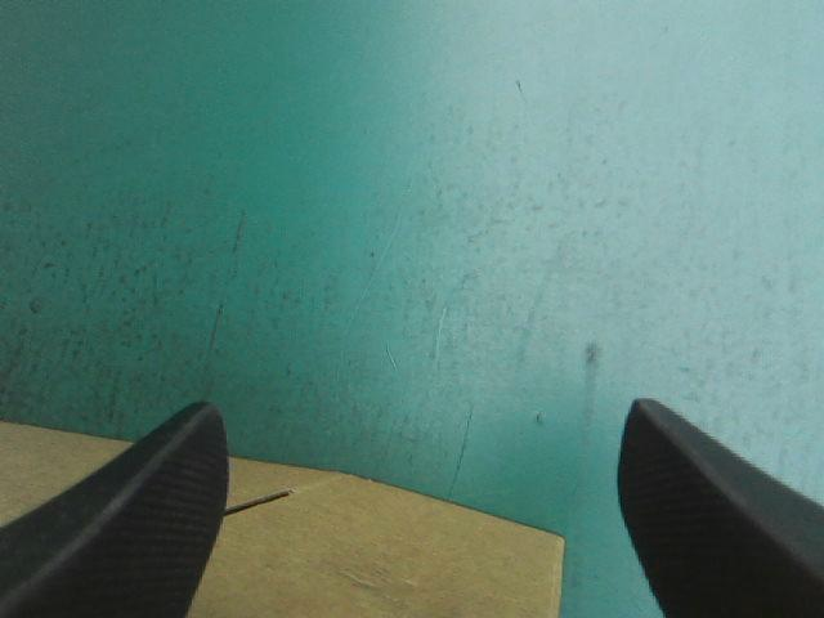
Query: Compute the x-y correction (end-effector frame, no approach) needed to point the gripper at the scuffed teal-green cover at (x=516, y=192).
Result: Move 51 millimetres to the right and 2 millimetres up.
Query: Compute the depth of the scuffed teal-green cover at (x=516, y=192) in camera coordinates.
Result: It's 317 millimetres away.
